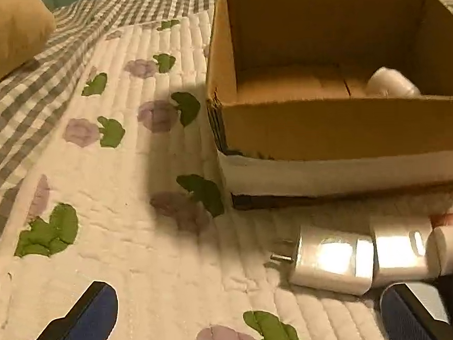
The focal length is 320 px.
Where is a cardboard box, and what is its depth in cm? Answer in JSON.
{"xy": [294, 49], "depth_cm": 32.1}
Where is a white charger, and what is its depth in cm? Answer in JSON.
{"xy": [329, 259], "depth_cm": 19.7}
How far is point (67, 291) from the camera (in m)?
0.13
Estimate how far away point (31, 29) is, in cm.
21.5
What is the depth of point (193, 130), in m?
0.29
